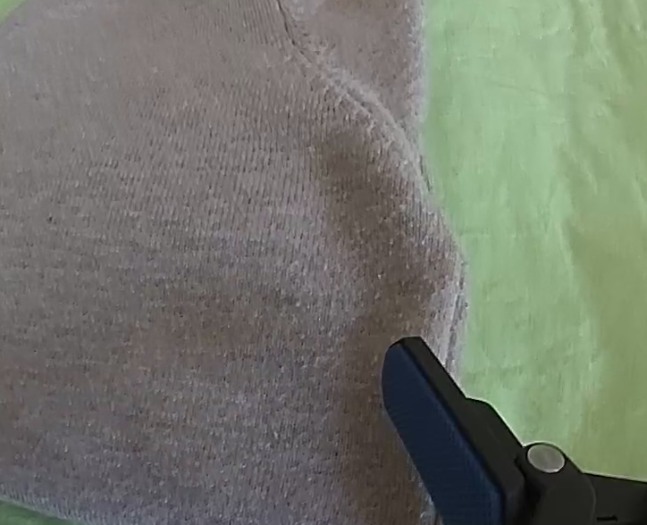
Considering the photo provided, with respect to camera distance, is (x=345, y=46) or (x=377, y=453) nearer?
(x=377, y=453)

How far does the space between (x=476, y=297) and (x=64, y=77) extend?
0.187 meters

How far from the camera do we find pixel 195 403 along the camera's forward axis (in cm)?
14.7

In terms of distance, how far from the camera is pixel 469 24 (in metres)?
0.265

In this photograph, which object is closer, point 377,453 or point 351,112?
point 377,453

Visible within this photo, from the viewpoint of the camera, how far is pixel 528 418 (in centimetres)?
17.4

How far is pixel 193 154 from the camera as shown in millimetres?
170

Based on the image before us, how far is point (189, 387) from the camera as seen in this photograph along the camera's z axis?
0.487 ft

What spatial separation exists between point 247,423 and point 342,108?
99 mm

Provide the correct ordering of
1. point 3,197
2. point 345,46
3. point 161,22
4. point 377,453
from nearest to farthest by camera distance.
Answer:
point 377,453 → point 3,197 → point 345,46 → point 161,22

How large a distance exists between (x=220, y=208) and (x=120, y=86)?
7.5 centimetres

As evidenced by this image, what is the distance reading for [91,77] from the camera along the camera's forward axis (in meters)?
0.199

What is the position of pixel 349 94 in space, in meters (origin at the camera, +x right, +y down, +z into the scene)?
(0.010, -0.054, 0.174)

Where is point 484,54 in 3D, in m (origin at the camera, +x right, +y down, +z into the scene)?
(0.086, -0.100, 0.255)

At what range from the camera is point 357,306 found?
151 millimetres

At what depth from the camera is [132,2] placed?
0.849ft

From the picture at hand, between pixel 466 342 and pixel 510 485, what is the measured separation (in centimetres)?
11.5

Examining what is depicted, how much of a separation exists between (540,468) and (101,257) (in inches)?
5.27

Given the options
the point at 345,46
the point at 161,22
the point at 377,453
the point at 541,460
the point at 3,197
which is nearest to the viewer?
the point at 541,460

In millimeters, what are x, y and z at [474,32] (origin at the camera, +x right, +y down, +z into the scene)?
(84, -114, 262)

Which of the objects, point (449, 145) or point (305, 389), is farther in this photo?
point (449, 145)

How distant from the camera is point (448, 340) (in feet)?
0.461

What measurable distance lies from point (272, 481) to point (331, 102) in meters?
0.115
